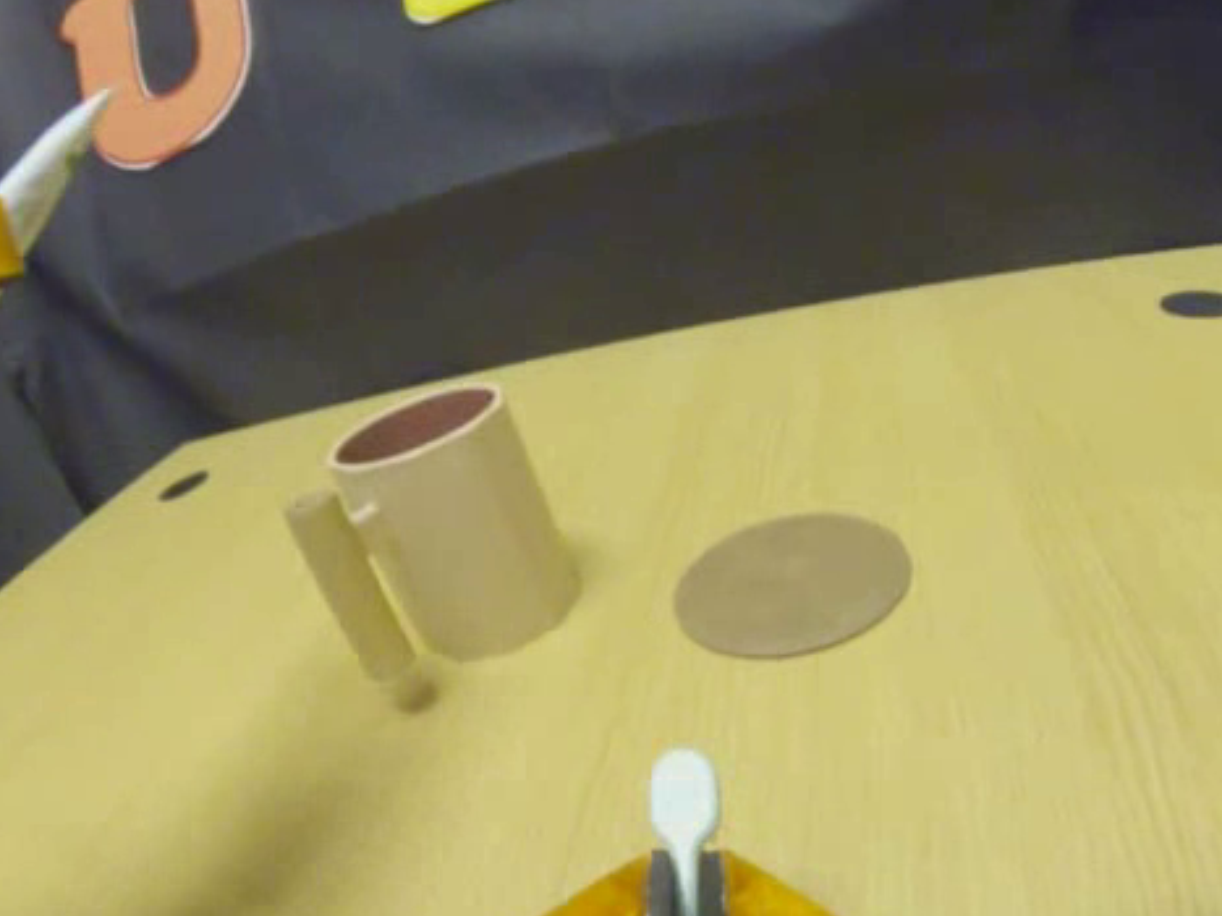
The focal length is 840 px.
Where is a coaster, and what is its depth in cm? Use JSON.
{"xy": [791, 584], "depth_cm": 32.1}
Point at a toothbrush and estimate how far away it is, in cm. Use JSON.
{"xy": [684, 796], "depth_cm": 14.6}
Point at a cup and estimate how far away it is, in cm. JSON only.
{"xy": [453, 524], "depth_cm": 29.8}
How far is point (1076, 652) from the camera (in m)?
0.244
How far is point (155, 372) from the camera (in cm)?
80.6
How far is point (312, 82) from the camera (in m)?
0.605
